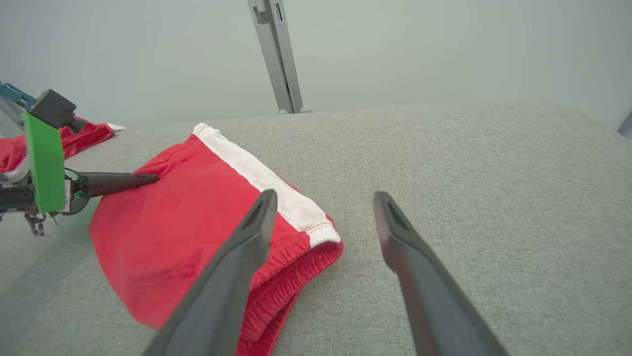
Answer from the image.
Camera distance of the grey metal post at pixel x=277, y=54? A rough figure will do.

64 cm

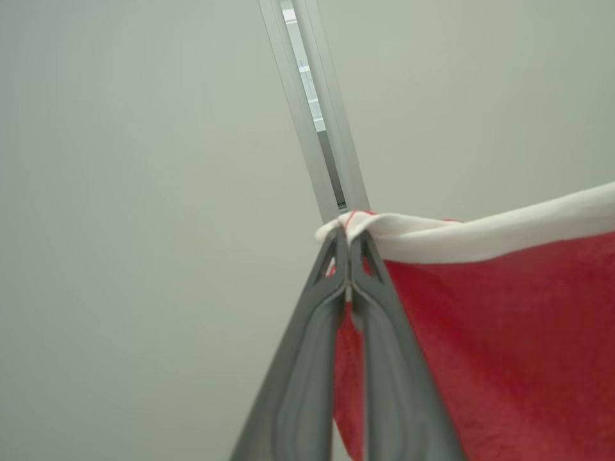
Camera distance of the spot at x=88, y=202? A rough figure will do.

44 cm

